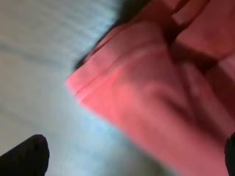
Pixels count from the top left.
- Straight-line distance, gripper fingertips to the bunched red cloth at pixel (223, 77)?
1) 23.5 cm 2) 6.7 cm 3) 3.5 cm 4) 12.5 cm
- 2
